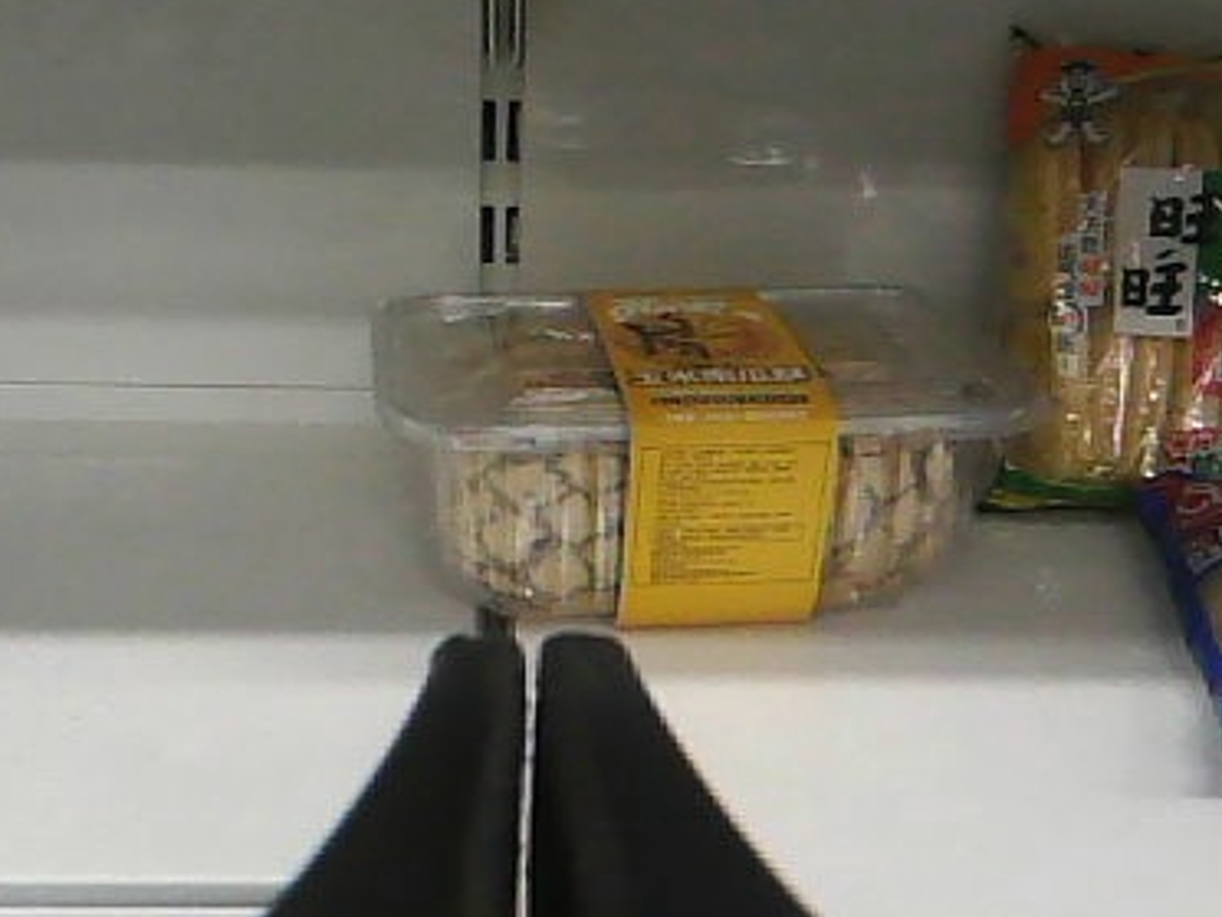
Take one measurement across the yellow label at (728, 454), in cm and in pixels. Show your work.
True size ≈ 7.1 cm
Edge pixels: (630, 460), (837, 449)
Size in the image = √((837 − 630)² + (460 − 449)²) = 207 px
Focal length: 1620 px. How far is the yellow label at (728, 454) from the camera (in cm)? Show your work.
Distance from the camera = focal length × true size / size in the image = 1620 × 7.1 / 207 = 55.6 cm
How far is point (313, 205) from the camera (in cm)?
74.7
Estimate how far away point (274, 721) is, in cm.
53.9
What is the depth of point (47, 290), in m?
0.76
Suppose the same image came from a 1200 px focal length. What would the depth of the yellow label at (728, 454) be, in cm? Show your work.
Distance from the camera = focal length × true size / size in the image = 1200 × 7.1 / 207 = 41.2 cm
